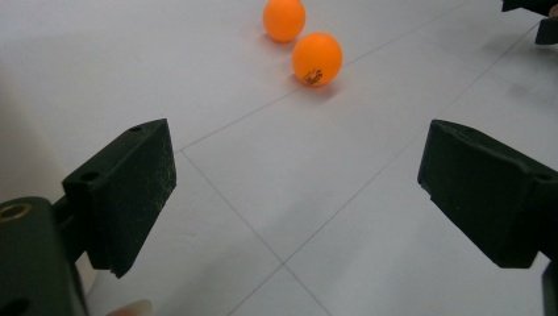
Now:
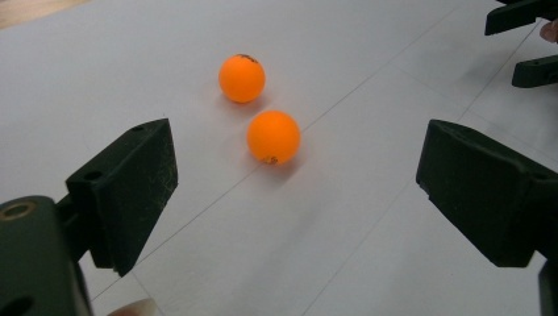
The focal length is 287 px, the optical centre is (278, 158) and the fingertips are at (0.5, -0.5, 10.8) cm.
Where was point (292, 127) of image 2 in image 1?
[337, 46]
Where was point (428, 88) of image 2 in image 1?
[449, 53]
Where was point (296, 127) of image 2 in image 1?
[340, 48]
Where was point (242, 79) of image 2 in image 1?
[285, 18]
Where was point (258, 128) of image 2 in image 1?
[304, 46]
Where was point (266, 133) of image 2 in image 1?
[312, 49]
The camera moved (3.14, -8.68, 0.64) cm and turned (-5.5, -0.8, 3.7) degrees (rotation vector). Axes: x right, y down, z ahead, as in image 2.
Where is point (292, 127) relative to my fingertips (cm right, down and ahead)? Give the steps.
In image 1: (337, 46)
Lens distortion: small
With the camera's turn undone = (337, 46) rotated by (5.5, 0.8, -3.7) degrees = (335, 9)
Parallax in y = 9 - 127 = -118 px
Pixels from centre = 9 - 158 = -149 px
Depth = (focal length × move down - pixels from centre × move ahead) / parallax = (287 × (-8.68) - (-149) × 0.64) / (-118) = (-2491.16 - (-95.36)) / (-118) = -2395.8 / (-118) = 20.3 cm
Right of the camera = (x - centre x) × depth / focal length = (292 - 278) × 20.3 / 287 = 1.0 cm
Down from the camera = (y - centre y) × depth / focal length = (127 - 158) × 20.3 / 287 = -2.2 cm
From the fingertips = (right, down, depth) - fingertips = (1.0, -2.2, 20.3) - (0.5, -0.5, 10.8) = (0.5, -1.7, 9.5) cm
Between the fingers? no
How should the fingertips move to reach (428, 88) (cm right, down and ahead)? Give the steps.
In image 1: (449, 53)
Lens distortion: small
With the camera's turn undone = (449, 53) rotated by (5.5, 0.8, -3.7) degrees = (454, 8)
Parallax in y = 8 - 88 = -80 px
Pixels from centre = 8 - 158 = -150 px
Depth = (focal length × move down - pixels from centre × move ahead) / parallax = (287 × (-8.68) - (-150) × 0.64) / (-80) = (-2491.16 - (-96)) / (-80) = -2395.16 / (-80) = 29.9 cm
Right of the camera = (x - centre x) × depth / focal length = (428 - 278) × 29.9 / 287 = 15.6 cm
Down from the camera = (y - centre y) × depth / focal length = (88 - 158) × 29.9 / 287 = -7.3 cm
From the fingertips = (right, down, depth) - fingertips = (15.6, -7.3, 29.9) - (0.5, -0.5, 10.8) = (15.1, -6.8, 19.1) cm
Between the fingers? no
